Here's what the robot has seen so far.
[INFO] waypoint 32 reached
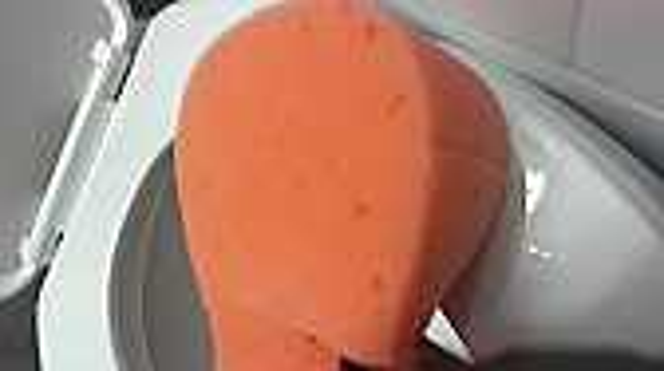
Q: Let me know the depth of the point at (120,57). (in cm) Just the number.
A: 28.1
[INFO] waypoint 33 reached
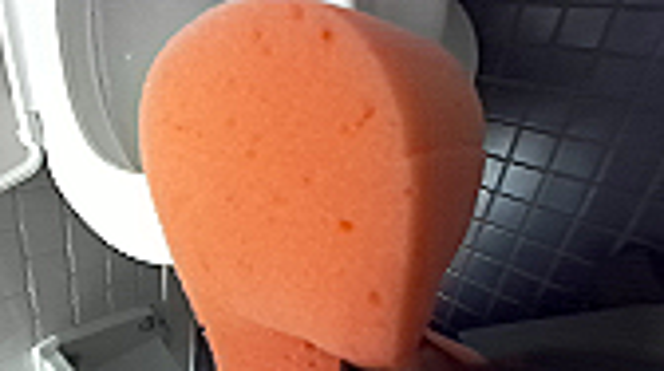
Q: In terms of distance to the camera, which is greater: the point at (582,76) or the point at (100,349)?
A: point at (100,349)
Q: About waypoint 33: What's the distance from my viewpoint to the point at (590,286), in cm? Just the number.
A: 46.0
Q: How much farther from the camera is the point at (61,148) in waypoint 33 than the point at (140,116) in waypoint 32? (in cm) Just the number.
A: 12.9
